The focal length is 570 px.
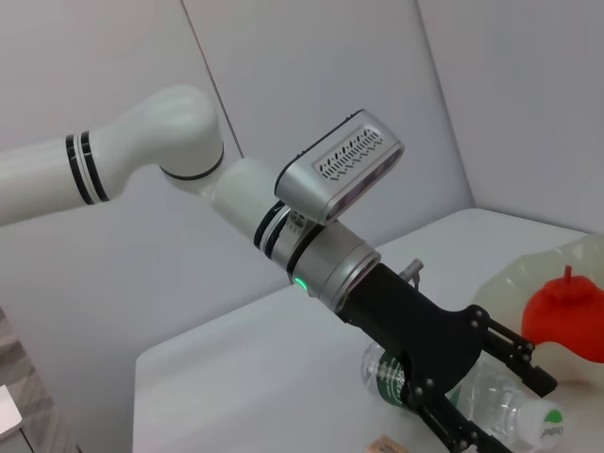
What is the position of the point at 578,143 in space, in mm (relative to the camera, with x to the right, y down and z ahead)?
(319, -99, 680)

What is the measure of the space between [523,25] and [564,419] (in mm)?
465

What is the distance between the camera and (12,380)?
2.924 meters

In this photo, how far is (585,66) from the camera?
0.621m

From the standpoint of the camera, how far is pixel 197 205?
871mm

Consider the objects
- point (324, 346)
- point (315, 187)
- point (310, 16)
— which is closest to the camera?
point (315, 187)

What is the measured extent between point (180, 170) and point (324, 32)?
0.502m

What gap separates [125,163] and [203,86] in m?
0.424

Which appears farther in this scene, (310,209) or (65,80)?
(65,80)

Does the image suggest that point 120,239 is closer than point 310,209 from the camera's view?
No

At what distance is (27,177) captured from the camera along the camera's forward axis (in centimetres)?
43.1

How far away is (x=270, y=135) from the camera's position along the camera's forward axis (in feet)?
2.892

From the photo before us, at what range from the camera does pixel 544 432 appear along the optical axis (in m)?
0.393

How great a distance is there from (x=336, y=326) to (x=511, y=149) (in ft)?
1.178

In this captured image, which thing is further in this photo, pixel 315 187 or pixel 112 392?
pixel 112 392

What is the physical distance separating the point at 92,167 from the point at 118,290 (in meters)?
0.457

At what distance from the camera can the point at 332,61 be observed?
2.904 ft

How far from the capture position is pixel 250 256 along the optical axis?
910 mm

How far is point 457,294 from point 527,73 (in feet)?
0.951

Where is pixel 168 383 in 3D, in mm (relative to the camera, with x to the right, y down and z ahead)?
(-178, 198, 731)

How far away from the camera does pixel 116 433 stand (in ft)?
2.951

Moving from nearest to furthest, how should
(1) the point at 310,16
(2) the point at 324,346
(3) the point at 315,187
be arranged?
(3) the point at 315,187 → (2) the point at 324,346 → (1) the point at 310,16

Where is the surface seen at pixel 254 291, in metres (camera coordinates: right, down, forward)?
(-0.087, 0.102, 0.922)
